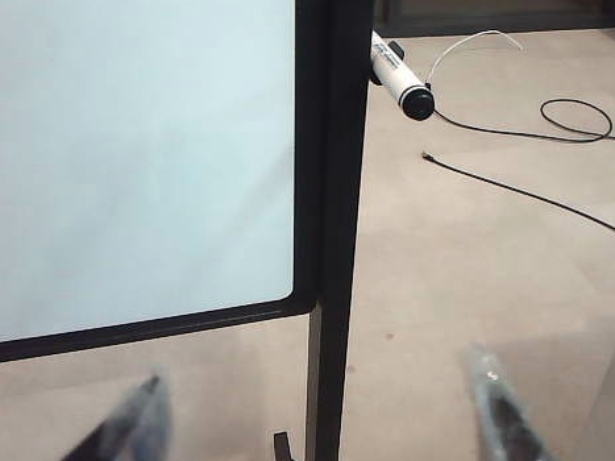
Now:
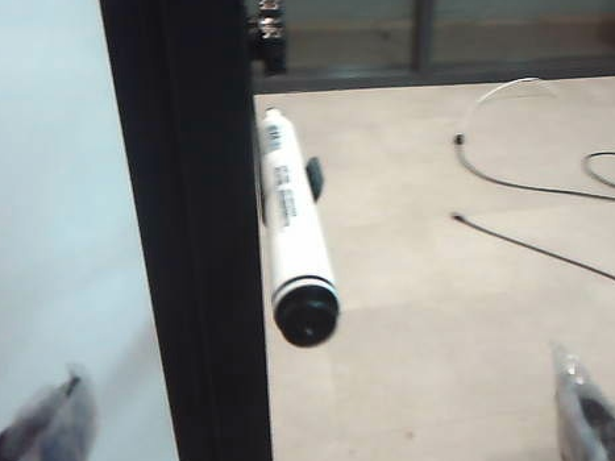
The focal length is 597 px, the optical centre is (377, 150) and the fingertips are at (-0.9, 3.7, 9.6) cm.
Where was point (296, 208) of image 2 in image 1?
[398, 61]
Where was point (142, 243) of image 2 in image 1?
[296, 76]
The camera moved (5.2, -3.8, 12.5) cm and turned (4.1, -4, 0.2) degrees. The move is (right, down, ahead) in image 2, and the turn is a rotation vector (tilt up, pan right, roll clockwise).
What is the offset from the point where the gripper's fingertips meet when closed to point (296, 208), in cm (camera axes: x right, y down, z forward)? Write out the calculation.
Same point in image 1: (398, 61)
Lens distortion: small
Corrected for the turn = (398, 61) rotated by (-4.1, 4, -0.2) degrees = (439, 104)
Parallax in x = 439 - 296 = 143 px
Pixels from centre = 439 - 377 = 62 px
Depth = (focal length * move right - pixels from centre * move ahead) / parallax = (597 * 5.2 - 62 * 12.5) / 143 = (3104.4 - 775) / 143 = 2329.4 / 143 = 16.3 cm
Right of the camera = (x - centre x) * depth / focal length = (296 - 377) * 16.3 / 597 = -2.2 cm
Down from the camera = (y - centre y) * depth / focal length = (208 - 150) * 16.3 / 597 = 1.6 cm
Offset = (right, down, depth) - fingertips = (-2.2, 1.6, 16.3) - (-0.9, 3.7, 9.6) = (-1.3, -2.1, 6.7) cm
Would the fingertips close on that exact spot? no
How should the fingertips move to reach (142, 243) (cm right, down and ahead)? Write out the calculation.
Same point in image 1: (296, 76)
Lens distortion: small
Corrected for the turn = (296, 76) rotated by (-4.1, 4, -0.2) degrees = (338, 120)
Parallax in x = 338 - 142 = 196 px
Pixels from centre = 338 - 377 = -39 px
Depth = (focal length * move right - pixels from centre * move ahead) / parallax = (597 * 5.2 - (-39) * 12.5) / 196 = (3104.4 - (-487.5)) / 196 = 3591.9 / 196 = 18.3 cm
Right of the camera = (x - centre x) * depth / focal length = (142 - 377) * 18.3 / 597 = -7.2 cm
Down from the camera = (y - centre y) * depth / focal length = (243 - 150) * 18.3 / 597 = 2.9 cm
Offset = (right, down, depth) - fingertips = (-7.2, 2.9, 18.3) - (-0.9, 3.7, 9.6) = (-6.3, -0.8, 8.7) cm
Would the fingertips close on that exact spot? no
